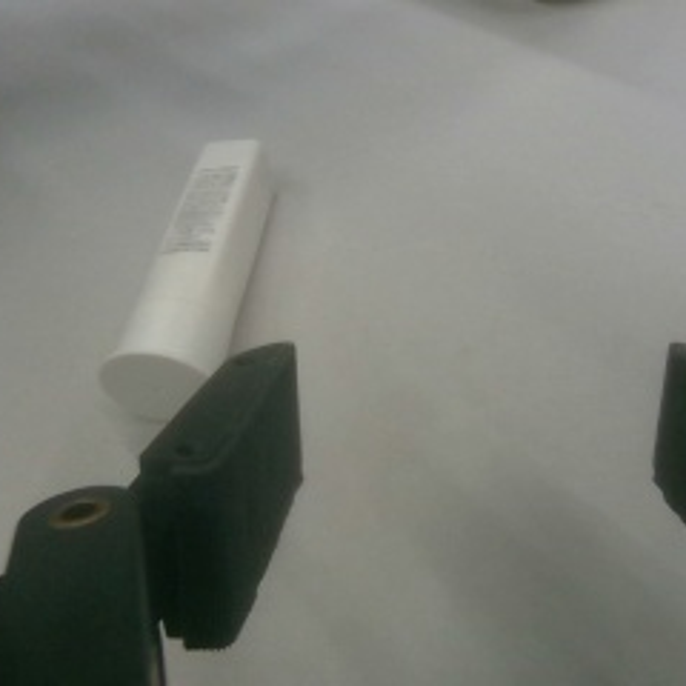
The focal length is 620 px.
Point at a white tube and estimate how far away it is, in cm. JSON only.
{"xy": [170, 353], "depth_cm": 13.6}
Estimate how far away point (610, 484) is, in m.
0.13
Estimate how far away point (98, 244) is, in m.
0.20
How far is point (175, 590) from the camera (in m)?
0.07
